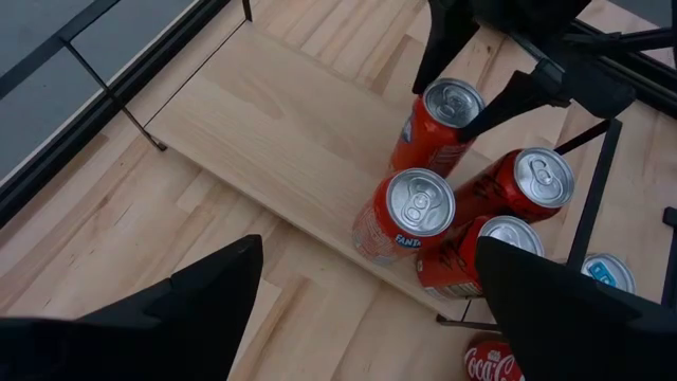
Am I, at my fingertips, closer than 10 centimeters to the canned beverage at (450, 103)?
No.
